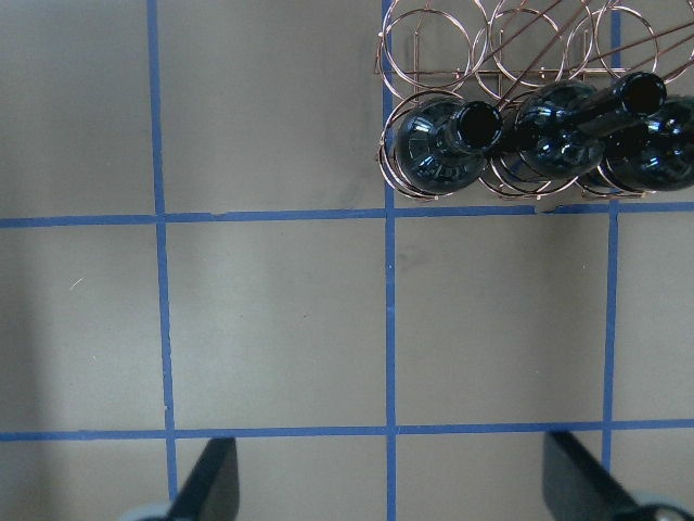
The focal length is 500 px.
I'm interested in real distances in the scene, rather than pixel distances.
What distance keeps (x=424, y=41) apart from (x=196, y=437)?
48.9cm

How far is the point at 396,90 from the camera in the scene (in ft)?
1.703

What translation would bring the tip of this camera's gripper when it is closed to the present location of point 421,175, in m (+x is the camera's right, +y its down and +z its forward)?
(0.039, -0.121, 0.212)

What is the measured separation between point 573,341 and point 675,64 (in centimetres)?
30.7

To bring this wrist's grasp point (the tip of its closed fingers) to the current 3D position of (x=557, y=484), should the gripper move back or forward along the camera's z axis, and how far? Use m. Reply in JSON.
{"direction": "back", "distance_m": 0.024}

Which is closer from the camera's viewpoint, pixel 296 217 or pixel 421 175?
pixel 421 175

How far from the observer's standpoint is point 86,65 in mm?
519

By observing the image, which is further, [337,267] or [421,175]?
[337,267]

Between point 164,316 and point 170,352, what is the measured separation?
1.57 inches

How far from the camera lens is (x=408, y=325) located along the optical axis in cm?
54.1

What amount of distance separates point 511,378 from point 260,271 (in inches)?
11.61

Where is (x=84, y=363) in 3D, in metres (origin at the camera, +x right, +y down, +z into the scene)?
(-0.295, 0.116, 0.547)

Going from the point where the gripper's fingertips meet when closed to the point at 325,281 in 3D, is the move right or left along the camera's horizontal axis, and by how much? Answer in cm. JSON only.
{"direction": "left", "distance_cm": 4.1}

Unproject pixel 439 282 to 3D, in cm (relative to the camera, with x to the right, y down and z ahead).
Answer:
(9.2, 2.7, 53.7)

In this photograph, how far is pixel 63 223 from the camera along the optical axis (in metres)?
0.533

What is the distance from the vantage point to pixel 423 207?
20.86 inches

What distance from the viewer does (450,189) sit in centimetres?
38.2

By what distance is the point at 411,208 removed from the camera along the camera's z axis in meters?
0.530

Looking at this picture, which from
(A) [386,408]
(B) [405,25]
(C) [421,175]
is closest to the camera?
(C) [421,175]

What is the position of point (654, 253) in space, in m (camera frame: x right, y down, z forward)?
(0.320, -0.004, 0.532)

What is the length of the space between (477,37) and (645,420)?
449 millimetres

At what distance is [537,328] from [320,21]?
1.297ft

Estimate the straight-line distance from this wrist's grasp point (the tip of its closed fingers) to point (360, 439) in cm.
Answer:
41.7

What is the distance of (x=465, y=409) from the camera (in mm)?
549

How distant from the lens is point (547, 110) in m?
0.360

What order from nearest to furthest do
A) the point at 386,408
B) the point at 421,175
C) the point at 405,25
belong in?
1. the point at 421,175
2. the point at 405,25
3. the point at 386,408
